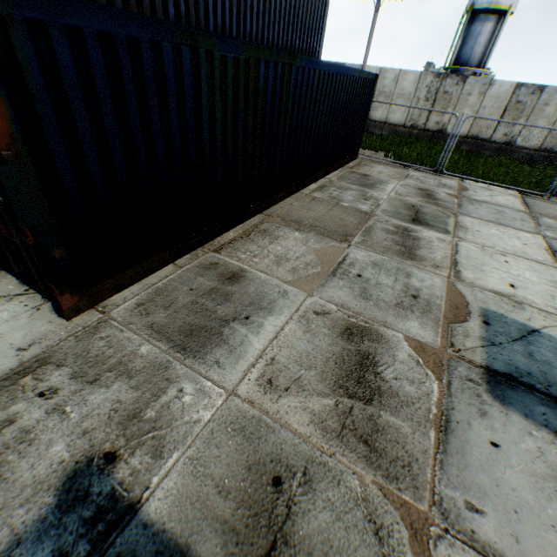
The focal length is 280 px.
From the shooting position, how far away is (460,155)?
15938mm

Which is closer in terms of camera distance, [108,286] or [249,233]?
[108,286]

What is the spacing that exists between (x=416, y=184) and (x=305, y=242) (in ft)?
21.9

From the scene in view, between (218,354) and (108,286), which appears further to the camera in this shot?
(108,286)

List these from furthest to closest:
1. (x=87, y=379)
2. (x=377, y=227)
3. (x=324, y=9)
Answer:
1. (x=324, y=9)
2. (x=377, y=227)
3. (x=87, y=379)

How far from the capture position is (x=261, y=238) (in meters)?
5.58

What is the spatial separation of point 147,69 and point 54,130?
49.8 inches

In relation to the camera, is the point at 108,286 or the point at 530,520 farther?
the point at 108,286

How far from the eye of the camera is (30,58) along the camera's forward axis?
7.53 ft

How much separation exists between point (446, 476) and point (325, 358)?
151 cm

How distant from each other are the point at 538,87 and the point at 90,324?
22.1 metres

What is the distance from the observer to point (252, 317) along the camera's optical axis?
378 centimetres

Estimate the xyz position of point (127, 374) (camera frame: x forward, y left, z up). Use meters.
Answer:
(2.91, 1.58, -1.00)

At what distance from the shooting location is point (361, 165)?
11344 mm

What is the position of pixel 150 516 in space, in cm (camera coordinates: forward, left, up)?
(203, 94, -174)

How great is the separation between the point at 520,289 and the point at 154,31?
22.1 ft

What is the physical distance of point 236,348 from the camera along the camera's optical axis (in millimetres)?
3328

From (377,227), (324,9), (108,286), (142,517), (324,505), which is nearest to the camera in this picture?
(142,517)

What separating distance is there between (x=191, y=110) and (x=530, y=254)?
755cm

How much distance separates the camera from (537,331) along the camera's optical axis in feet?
13.7

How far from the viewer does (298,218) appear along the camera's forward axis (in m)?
6.55

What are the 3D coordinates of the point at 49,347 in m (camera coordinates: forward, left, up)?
(3.06, 2.52, -0.76)

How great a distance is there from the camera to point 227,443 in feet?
8.14
